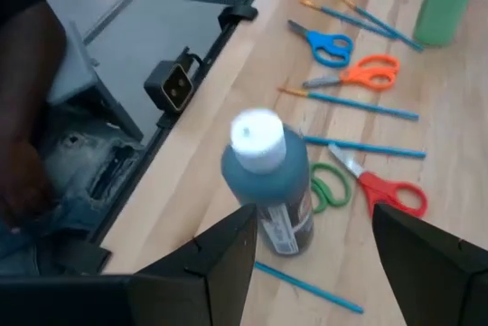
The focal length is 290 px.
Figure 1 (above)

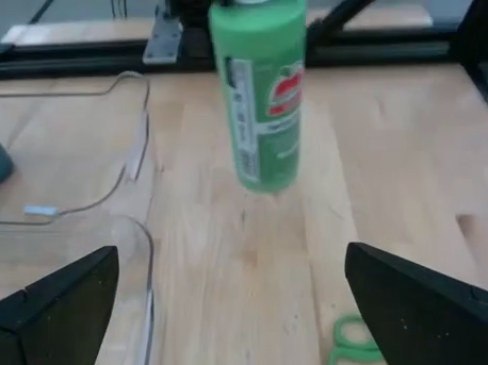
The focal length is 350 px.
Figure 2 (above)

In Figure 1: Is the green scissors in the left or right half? Right.
